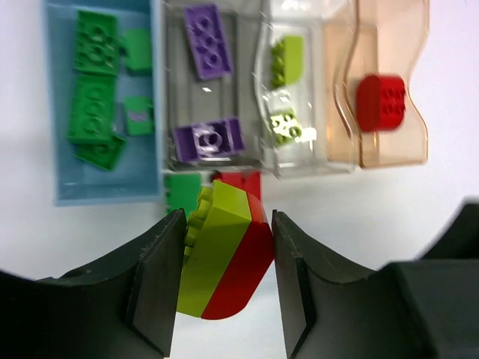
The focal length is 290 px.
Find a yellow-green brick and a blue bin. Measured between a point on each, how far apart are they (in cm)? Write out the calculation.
Yellow-green brick: at (218, 224), depth ≈ 13.3 cm
Blue bin: at (135, 181), depth ≈ 28.0 cm
Gap across the image ≈ 9.3 cm
Depth gap = 28.0 - 13.3 = 14.7 cm
Total distance = √(gap across the image² + depth gap²) = √(9.3² + 14.7²) = 17.4 cm
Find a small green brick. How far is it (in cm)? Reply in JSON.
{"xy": [92, 115], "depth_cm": 24.2}
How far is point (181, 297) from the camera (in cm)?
14.7
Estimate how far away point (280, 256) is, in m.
0.119
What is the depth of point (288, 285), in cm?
9.9
